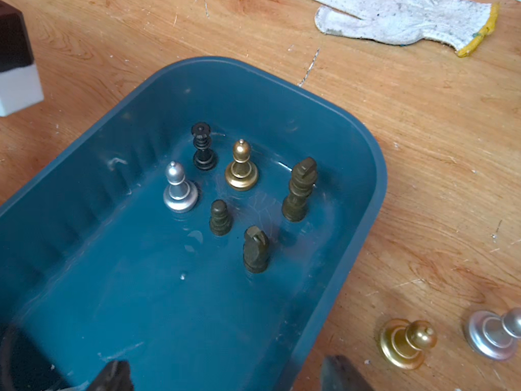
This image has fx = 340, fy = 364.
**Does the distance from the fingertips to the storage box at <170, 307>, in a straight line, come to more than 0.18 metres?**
no

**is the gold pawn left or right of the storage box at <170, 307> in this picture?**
right

